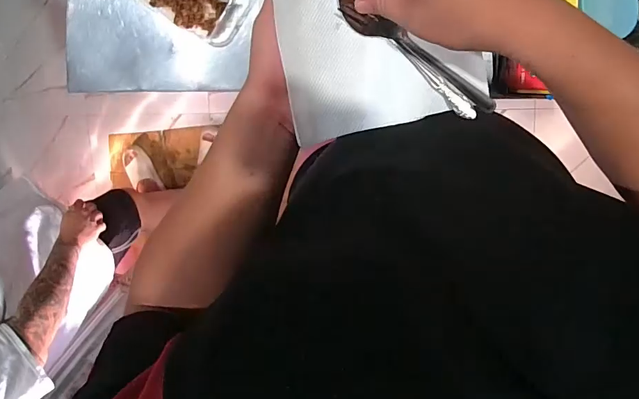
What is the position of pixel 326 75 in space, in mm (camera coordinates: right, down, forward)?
(4, -110, 371)

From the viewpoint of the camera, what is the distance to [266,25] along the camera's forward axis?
0.34 metres

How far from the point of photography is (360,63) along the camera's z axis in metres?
0.38

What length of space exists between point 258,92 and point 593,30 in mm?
280

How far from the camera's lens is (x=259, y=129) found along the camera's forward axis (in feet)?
1.24

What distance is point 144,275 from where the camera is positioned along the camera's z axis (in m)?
0.36

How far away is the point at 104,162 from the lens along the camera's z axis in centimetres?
146.7

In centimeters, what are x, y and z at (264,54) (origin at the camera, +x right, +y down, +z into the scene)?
(-5.1, -12.2, 35.2)

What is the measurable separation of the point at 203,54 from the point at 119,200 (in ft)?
1.82

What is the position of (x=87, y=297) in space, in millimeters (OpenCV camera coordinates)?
(-483, 211, 766)

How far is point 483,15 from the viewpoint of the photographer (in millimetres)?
254

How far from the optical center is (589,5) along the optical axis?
45.7 cm

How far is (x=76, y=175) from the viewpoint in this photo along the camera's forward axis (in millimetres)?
1460

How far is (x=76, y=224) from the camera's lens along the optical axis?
759 millimetres

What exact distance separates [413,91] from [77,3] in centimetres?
62.5
